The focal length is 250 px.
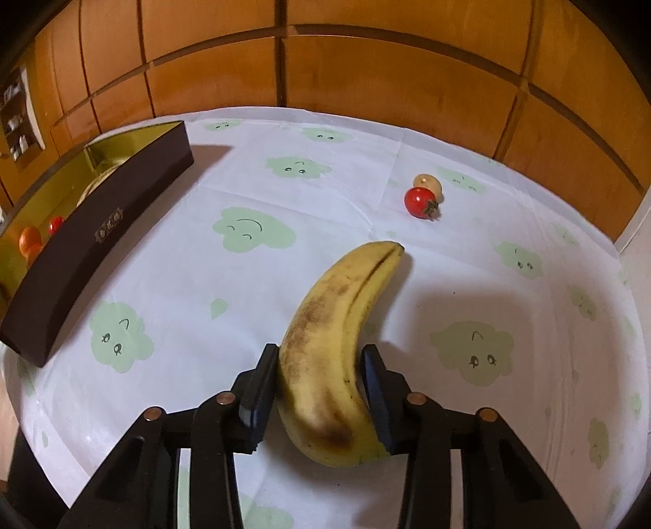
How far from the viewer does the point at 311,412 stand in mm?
87

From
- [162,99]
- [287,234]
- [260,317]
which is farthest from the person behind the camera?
[162,99]

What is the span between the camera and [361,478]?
91 millimetres

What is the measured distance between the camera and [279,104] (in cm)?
37.0

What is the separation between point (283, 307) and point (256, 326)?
0.019 meters

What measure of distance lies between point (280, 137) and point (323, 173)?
108mm

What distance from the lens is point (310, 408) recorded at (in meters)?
0.088

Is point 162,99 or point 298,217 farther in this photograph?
point 162,99

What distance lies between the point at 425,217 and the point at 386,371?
0.153 m

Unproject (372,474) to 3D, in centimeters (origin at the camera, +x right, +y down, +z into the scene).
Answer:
(2.5, 9.1, 9.2)

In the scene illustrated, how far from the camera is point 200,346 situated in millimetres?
126

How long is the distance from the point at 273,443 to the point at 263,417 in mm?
34

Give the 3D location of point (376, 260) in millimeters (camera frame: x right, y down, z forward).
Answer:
(30, -12, 129)

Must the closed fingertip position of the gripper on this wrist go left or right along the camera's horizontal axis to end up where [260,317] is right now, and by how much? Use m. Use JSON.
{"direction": "left", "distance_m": 0.035}

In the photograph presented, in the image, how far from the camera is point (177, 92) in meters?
0.371

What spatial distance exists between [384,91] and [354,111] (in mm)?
63

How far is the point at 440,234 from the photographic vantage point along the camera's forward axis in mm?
189

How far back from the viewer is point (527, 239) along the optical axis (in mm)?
198

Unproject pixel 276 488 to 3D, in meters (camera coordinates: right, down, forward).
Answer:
(-0.020, 0.094, 0.086)

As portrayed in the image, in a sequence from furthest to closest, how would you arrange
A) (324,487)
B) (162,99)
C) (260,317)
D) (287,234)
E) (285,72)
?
(162,99), (285,72), (287,234), (260,317), (324,487)

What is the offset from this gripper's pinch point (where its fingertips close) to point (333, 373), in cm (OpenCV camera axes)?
(0.4, -0.1, -3.5)

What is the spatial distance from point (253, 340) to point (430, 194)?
175 mm

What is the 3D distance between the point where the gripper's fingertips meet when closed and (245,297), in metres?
0.056

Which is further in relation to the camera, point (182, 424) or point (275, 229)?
point (275, 229)

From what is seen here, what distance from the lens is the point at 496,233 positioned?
0.197 meters

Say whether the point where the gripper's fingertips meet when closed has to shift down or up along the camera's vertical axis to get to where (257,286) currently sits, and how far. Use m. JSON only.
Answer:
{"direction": "up", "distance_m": 0.035}
